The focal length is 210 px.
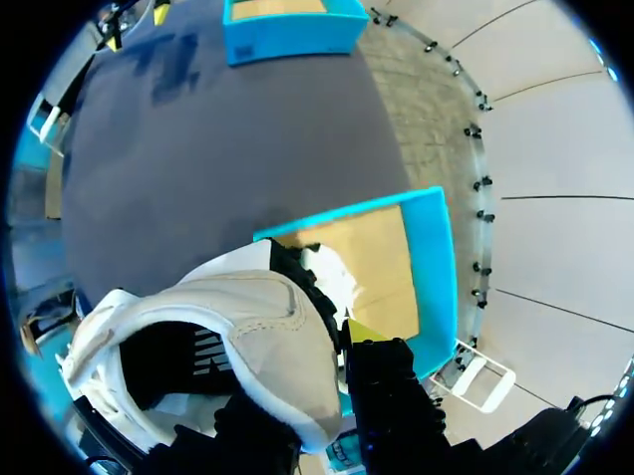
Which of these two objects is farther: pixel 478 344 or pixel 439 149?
pixel 478 344

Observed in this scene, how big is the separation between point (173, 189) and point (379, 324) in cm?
53.1

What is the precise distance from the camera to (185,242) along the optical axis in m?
0.354

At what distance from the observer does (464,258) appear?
1479 mm

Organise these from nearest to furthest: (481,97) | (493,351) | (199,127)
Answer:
(199,127) → (493,351) → (481,97)

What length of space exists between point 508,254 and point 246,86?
205.9cm

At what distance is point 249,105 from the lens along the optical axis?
357 millimetres

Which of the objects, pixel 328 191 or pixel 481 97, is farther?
pixel 481 97

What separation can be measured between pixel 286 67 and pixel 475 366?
2152mm

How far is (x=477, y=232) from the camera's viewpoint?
59.08 inches

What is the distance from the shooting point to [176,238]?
350 millimetres

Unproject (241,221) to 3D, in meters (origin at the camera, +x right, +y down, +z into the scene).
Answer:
(-0.141, -0.030, 0.375)

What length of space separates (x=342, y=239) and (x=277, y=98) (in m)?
0.330

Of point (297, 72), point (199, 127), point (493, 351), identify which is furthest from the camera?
point (493, 351)

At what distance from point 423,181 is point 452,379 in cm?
221.5

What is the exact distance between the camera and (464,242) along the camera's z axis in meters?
1.465

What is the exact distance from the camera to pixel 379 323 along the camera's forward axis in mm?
441

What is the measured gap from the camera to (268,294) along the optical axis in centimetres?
9.1

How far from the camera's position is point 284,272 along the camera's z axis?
12.3cm

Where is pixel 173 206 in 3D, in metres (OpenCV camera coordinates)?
(-0.285, -0.063, 0.344)

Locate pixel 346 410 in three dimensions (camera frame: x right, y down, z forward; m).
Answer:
(0.050, 0.331, 0.297)

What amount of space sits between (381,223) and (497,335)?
79.78 inches

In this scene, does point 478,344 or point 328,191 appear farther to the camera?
point 478,344
